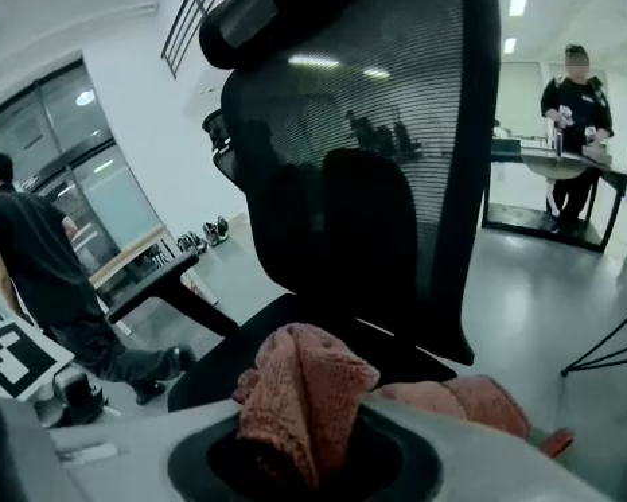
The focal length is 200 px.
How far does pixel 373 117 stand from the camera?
0.20m

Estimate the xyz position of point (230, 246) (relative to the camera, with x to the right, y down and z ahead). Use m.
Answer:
(-1.195, -0.082, 2.846)

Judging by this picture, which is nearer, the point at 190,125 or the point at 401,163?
the point at 401,163

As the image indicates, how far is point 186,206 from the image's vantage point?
3295 millimetres

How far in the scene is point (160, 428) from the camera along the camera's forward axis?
0.139ft

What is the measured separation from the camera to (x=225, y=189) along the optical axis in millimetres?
3742

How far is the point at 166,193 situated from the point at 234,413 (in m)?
4.02

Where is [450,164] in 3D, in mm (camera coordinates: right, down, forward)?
(117, -79, 157)

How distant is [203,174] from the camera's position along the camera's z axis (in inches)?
135.18

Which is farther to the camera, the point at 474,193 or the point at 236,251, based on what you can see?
the point at 236,251

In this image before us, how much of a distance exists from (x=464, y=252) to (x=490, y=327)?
34.14 inches

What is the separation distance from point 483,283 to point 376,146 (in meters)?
1.11

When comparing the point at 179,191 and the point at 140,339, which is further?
the point at 179,191

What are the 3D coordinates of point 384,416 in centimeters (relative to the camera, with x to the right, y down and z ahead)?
(3.0, 6.6, 6.3)

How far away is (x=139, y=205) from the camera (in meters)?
2.94

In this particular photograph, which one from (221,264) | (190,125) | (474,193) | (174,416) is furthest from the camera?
(190,125)

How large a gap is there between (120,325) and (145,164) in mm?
2609

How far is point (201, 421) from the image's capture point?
0.05 m

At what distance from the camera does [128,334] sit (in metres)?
1.63

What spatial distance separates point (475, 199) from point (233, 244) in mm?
3045

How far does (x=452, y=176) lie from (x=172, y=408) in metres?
0.63

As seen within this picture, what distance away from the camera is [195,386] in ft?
1.17

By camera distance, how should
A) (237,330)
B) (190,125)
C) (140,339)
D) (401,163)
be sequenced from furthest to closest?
(190,125) > (140,339) > (237,330) > (401,163)
